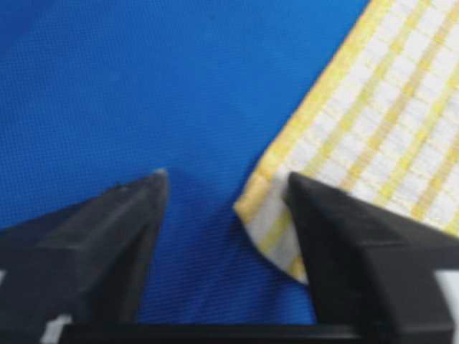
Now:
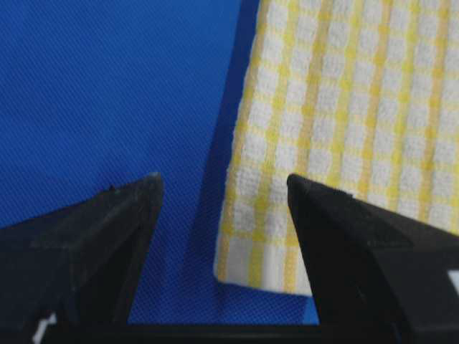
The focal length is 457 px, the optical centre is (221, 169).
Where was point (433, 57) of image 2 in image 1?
out of view
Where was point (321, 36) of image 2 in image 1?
out of view
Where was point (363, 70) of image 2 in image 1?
out of view
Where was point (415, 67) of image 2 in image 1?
out of view
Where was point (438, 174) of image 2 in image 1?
out of view
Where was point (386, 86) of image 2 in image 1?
out of view
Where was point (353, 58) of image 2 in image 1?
out of view
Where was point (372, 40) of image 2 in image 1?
out of view
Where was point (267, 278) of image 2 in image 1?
out of view
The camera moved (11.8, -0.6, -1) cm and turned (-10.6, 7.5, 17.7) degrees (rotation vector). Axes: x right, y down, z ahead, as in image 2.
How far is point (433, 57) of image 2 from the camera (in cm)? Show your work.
In image 1: out of view, so can't triangulate
Depth by eye ≈ 19.3 cm
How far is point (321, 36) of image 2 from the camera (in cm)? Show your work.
In image 1: out of view, so can't triangulate
Depth by eye ≈ 18.6 cm
